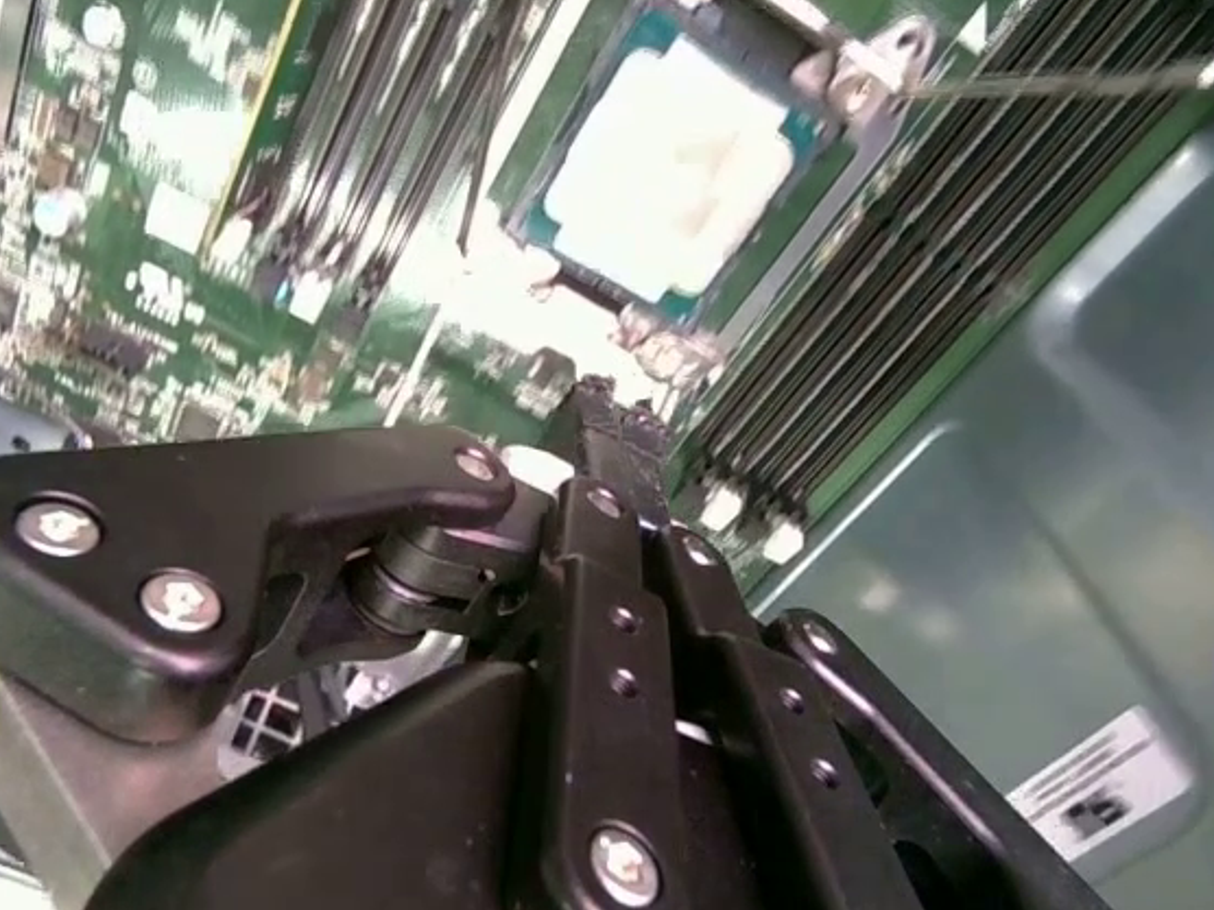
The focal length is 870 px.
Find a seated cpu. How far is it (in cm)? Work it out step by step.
Location: (673, 166)
Edge pixels: (603, 277), (733, 77)
Size in pixels = √((733 - 603)² + (277 - 77)²) = 239 px
True size ≈ 4.9 cm
Distance from the camera = focal length · true size / size in pixels = 870 · 4.9 / 239 = 17.8 cm
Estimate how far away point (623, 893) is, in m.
0.06
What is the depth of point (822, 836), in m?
0.07
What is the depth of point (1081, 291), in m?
0.20
